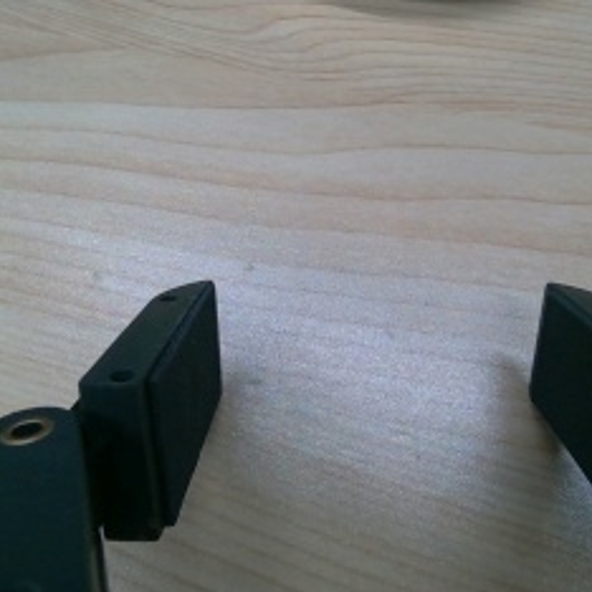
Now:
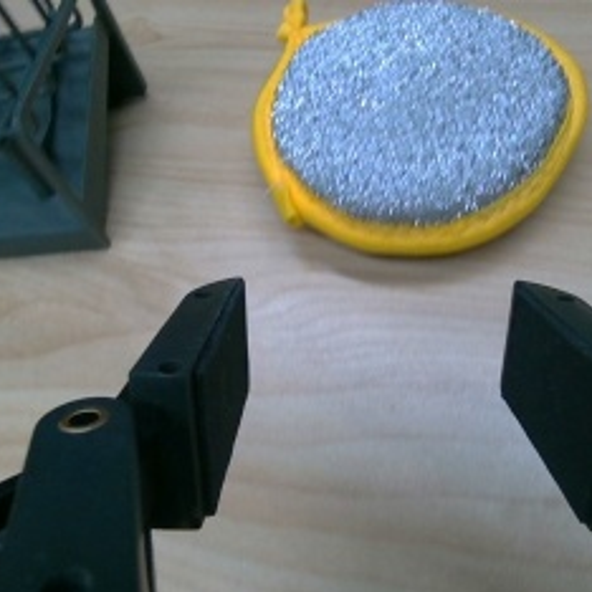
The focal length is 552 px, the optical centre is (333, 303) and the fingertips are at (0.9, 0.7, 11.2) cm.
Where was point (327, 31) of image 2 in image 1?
out of view
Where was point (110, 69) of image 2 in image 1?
out of view
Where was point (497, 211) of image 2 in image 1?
out of view
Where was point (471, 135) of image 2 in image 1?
out of view
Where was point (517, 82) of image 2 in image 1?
out of view
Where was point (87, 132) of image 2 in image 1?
out of view
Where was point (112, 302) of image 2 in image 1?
[62, 21]
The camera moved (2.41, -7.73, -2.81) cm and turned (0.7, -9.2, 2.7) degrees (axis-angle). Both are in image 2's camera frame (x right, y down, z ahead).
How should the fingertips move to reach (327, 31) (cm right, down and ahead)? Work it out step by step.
Same point in image 1: out of view, so can't triangulate
Estimated depth: about 21.1 cm
Right of the camera = (x - centre x) * depth / focal length = (327 - 333) * 21.1 / 552 = -0.2 cm
Down from the camera = (y - centre y) * depth / focal length = (31 - 303) * 21.1 / 552 = -10.4 cm
From the fingertips = (right, down, depth) - fingertips = (-0.2, -10.4, 21.1) - (0.9, 0.7, 11.2) = (-1.1, -11.1, 9.9) cm
Between the fingers? no
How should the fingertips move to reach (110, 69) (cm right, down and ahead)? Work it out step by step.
Same point in image 1: out of view, so can't triangulate
Estimated depth: about 24.4 cm
Right of the camera = (x - centre x) * depth / focal length = (110 - 333) * 24.4 / 552 = -9.9 cm
Down from the camera = (y - centre y) * depth / focal length = (69 - 303) * 24.4 / 552 = -10.3 cm
From the fingertips = (right, down, depth) - fingertips = (-9.9, -10.3, 24.4) - (0.9, 0.7, 11.2) = (-10.8, -11.0, 13.2) cm
Between the fingers? no
